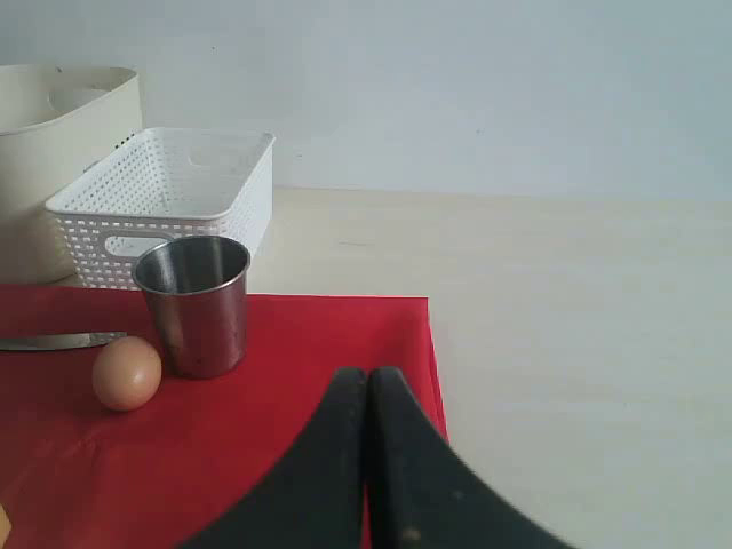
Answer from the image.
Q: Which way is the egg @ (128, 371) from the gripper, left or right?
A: Left.
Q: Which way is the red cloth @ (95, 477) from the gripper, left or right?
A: Left.
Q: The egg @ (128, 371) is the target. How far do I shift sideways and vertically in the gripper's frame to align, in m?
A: Left: 0.146 meters; down: 0.125 meters.
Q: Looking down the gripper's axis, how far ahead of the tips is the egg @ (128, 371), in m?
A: About 0.211 meters.
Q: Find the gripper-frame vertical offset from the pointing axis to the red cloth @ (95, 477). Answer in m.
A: Down: 0.165 meters.
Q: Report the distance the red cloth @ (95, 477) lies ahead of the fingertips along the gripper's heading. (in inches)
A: About 6.4 inches.
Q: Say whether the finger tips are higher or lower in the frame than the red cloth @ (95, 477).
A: Higher.
